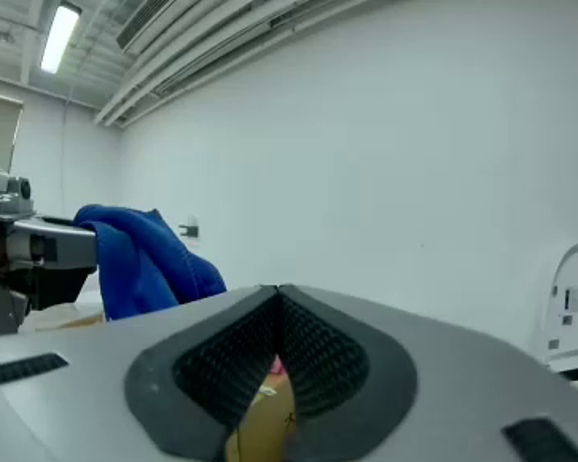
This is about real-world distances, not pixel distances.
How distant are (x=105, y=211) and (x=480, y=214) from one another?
130.7 centimetres

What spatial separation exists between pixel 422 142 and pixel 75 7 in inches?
99.90

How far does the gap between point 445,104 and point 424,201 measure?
1.672 ft

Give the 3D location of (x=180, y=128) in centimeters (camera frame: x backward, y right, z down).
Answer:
(-223.1, -115.7, -105.0)

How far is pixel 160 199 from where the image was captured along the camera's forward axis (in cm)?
243.7

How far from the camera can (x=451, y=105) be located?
0.976m

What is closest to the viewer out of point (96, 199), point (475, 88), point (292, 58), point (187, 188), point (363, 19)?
point (475, 88)

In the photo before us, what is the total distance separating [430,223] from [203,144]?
1.902 meters

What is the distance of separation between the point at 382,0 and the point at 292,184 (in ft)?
4.530

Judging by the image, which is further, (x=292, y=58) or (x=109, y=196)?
(x=109, y=196)

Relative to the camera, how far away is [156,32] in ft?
4.608

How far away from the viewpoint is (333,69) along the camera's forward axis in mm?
1297

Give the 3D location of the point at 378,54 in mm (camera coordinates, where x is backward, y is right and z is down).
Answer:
(-1134, 556, -1009)

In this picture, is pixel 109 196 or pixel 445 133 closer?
pixel 445 133

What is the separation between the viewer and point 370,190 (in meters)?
1.251

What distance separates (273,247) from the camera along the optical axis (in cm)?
161.6

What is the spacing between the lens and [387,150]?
117.9 cm

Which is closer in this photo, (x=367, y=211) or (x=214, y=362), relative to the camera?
(x=214, y=362)

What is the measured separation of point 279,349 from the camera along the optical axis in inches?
4.48

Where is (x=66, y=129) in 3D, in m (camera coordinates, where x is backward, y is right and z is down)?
(-2.541, -3.357, -1.314)

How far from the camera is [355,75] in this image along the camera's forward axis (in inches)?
48.32

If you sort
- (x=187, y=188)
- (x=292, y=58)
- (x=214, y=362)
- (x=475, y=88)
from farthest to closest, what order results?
(x=187, y=188) > (x=292, y=58) > (x=475, y=88) > (x=214, y=362)

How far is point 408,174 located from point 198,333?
1274 mm
